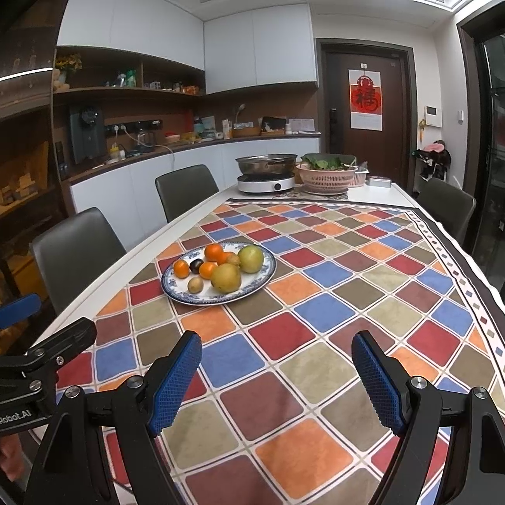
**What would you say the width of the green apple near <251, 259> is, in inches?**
1.8 in.

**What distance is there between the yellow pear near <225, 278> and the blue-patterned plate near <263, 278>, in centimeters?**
6.7 cm.

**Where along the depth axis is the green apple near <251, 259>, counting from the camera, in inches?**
16.5 in.

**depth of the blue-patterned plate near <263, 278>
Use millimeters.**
404 mm.

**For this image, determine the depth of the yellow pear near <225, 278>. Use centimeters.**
37.0 cm.

